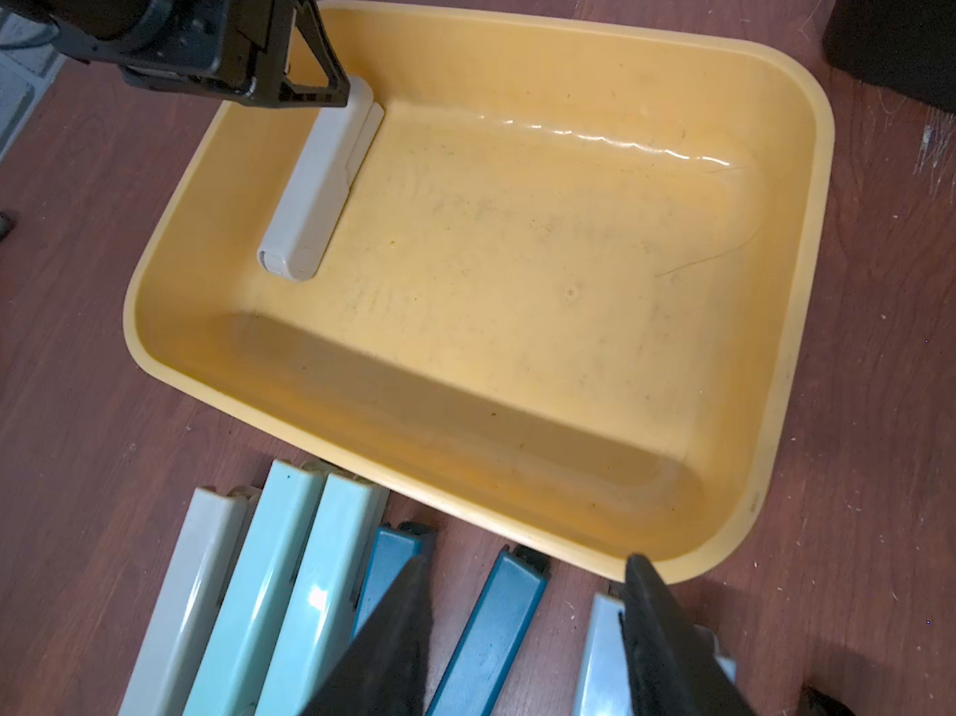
- teleop here, will the shallow yellow plastic tub at (531, 351) fit between the pads at 360 millimetres open?
- yep
- Guess how far the shallow yellow plastic tub at (531, 351) is from the lens.
- Approximately 279 millimetres.
